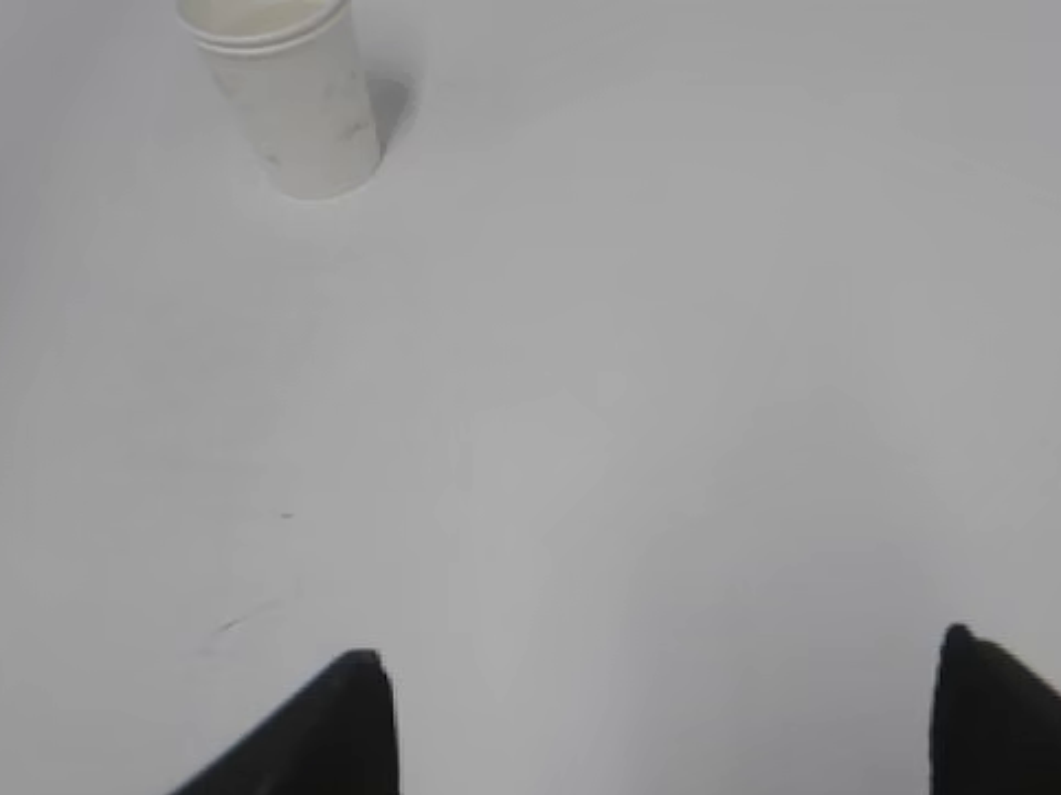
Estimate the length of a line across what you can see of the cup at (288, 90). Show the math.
Actual size ≈ 5.8 cm
Endpoints: (232, 103), (363, 74)
Size in the image = sqrt((363 - 232)^2 + (103 - 74)^2) = 134 px
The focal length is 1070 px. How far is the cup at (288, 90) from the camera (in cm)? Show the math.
Distance = focal length * actual size / size in the image = 1070 * 5.8 / 134 = 46.3 cm
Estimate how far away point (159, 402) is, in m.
0.433
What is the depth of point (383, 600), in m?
0.379
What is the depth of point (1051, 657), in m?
0.359
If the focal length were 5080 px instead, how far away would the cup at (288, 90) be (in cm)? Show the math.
Distance = focal length * actual size / size in the image = 5080 * 5.8 / 134 = 219.9 cm
